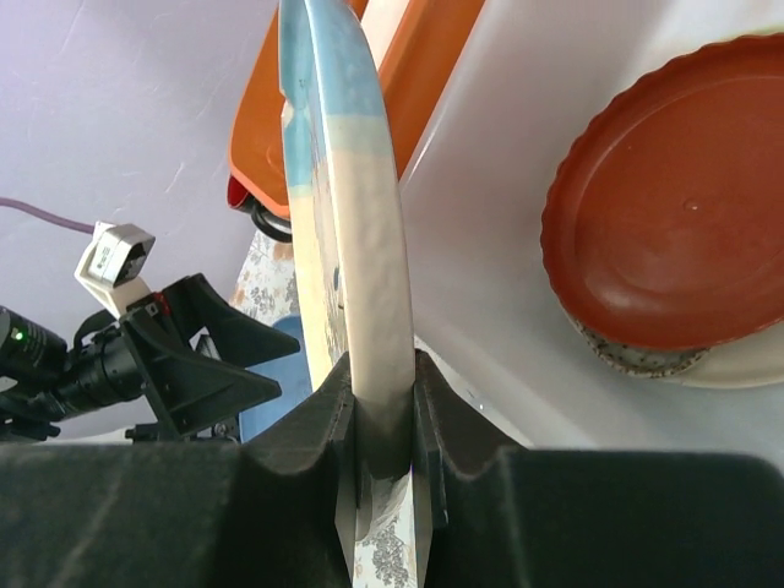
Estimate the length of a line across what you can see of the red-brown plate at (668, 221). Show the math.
Real size ≈ 18.6 cm
Edge pixels: (662, 66), (662, 377)
Apparent size = 377 - 66 = 311 px
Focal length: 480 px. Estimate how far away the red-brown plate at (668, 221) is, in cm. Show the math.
Distance = focal length × real size / apparent size = 480 × 18.6 / 311 = 28.7 cm
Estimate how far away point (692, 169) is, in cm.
26.9
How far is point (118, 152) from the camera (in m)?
0.727
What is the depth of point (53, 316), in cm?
77.5
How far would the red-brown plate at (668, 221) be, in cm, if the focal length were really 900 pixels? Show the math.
Distance = focal length × real size / apparent size = 900 × 18.6 / 311 = 53.8 cm
